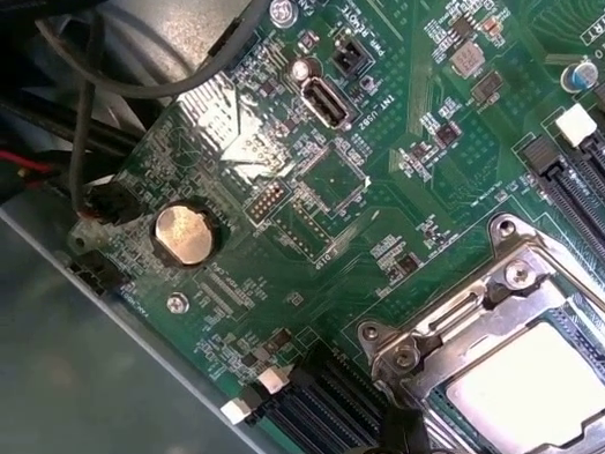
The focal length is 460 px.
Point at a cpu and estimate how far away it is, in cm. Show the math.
Pixel: (529, 392)
Edges: (482, 433), (582, 357)
Size in the image = sqrt((582 - 482)^2 + (433 - 357)^2) = 126 px
True size ≈ 4.2 cm
Distance from the camera = focal length * true size / size in the image = 460 * 4.2 / 126 = 15.3 cm
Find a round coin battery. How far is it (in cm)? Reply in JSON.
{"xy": [184, 233], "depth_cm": 15.0}
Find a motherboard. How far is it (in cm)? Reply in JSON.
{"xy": [344, 186], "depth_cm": 14.2}
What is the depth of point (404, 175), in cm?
13.8
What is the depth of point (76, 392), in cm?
17.7
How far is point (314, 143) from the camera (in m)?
0.14
